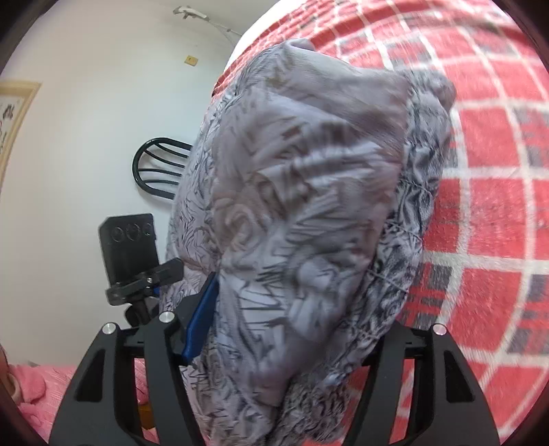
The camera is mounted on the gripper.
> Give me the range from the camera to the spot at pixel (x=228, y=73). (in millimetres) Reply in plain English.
The spot at pixel (x=228, y=73) lies at roughly 633 mm from the camera.
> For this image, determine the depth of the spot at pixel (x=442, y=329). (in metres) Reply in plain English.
The z-distance from the camera to the spot at pixel (x=442, y=329) is 0.060 m.
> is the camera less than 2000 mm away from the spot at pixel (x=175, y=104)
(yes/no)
Yes.
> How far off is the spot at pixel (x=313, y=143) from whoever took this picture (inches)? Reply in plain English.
From where the picture was taken, the spot at pixel (x=313, y=143) is about 2.9 in away.
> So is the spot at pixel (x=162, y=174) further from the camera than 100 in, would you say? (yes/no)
No.
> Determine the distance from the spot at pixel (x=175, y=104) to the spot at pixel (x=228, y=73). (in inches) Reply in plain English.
A straight line from the spot at pixel (x=175, y=104) to the spot at pixel (x=228, y=73) would be 27.3 in long.
